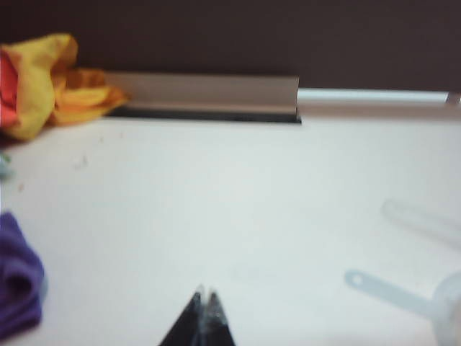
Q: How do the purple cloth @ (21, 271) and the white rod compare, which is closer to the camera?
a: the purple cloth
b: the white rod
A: a
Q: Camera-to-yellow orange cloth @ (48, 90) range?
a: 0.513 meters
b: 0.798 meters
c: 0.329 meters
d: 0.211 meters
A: a
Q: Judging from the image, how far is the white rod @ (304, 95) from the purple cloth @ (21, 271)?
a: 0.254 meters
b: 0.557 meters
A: b
